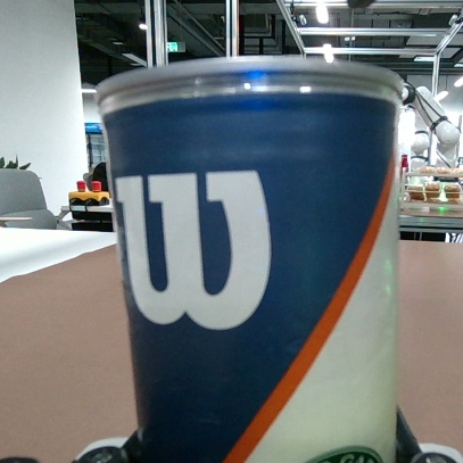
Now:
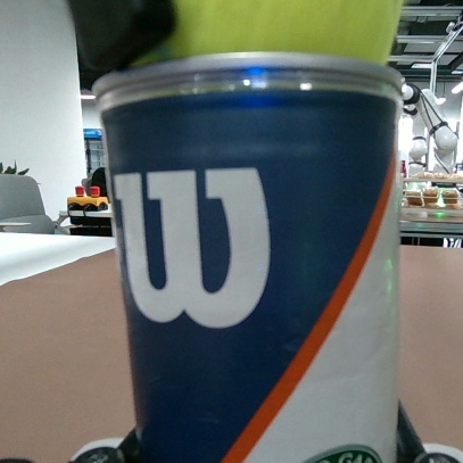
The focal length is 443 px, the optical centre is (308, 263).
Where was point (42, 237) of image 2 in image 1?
[44, 232]
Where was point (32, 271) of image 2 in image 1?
[34, 267]
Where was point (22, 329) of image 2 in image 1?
[24, 326]
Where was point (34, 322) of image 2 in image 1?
[36, 319]
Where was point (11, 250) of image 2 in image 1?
[13, 246]
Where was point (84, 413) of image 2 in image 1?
[86, 411]
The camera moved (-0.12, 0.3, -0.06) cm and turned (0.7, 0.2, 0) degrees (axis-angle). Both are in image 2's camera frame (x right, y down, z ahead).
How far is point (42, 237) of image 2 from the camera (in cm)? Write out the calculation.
Match in image 1: (44, 232)
Lens distortion: small
With the camera's turn undone = (44, 232) rotated by (-0.7, -0.2, 0) degrees = (42, 237)
Parallax in x = 42 - 42 = 0 px, too small to triangulate
Estimated depth: about 115.4 cm
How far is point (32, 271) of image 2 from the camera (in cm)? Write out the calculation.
Match in image 1: (34, 267)
Lens distortion: small
With the camera's turn undone = (34, 267) rotated by (-0.7, -0.2, 0) degrees = (32, 272)
Parallax in y = 272 - 271 = 1 px, too small to triangulate
Estimated depth: about 79.3 cm
